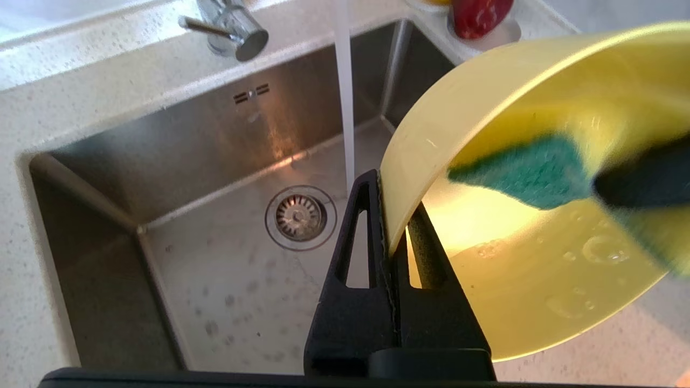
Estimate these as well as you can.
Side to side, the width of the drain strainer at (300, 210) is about twelve centimetres.
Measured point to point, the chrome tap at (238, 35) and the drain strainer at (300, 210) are thirty centimetres apart.
